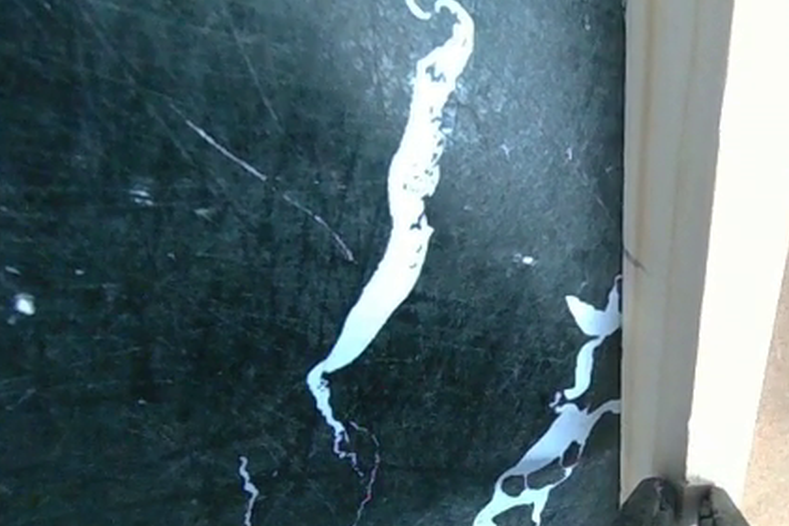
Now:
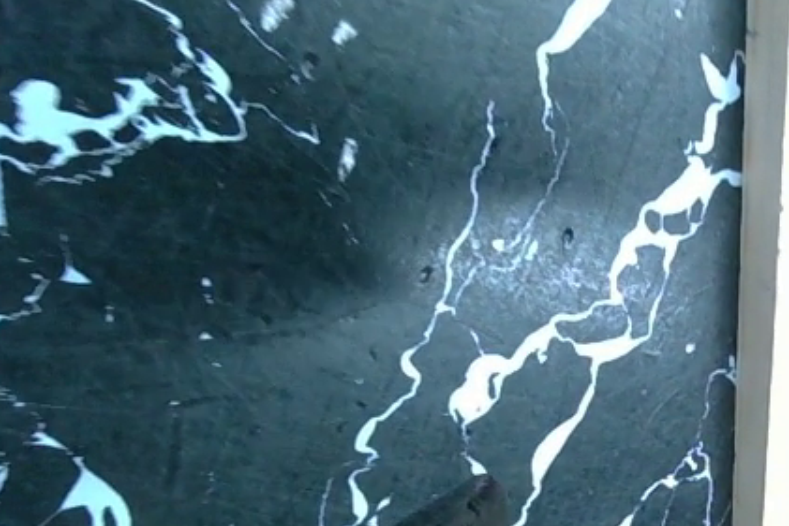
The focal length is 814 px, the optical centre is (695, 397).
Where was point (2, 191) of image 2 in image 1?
out of view
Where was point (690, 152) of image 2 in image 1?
[558, 402]
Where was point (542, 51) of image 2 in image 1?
[316, 374]
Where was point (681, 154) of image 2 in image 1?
[545, 409]
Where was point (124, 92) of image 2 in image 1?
out of view
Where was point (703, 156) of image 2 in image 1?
[577, 399]
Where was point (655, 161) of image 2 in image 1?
[509, 429]
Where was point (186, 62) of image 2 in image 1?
out of view
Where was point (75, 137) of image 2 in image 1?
out of view
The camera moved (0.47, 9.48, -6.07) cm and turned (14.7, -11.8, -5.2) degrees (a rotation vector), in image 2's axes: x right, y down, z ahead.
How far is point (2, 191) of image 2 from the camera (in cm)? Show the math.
Match in image 1: out of view, so can't triangulate
Depth ~ 14.5 cm
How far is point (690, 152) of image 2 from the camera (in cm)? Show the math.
Match in image 1: (558, 402)
Lens distortion: small
Corrected for the turn = (558, 402) rotated by (-14.7, 11.8, 5.2) degrees = (716, 610)
Parallax in y = 610 - 152 = 458 px
Pixels from centre = 610 - 397 = 213 px
Depth = (focal length * move down - pixels from centre * move ahead) / parallax = (814 * 9.48 - 213 * (-6.07)) / 458 = (7716.72 - (-1292.91)) / 458 = 9009.63 / 458 = 19.7 cm
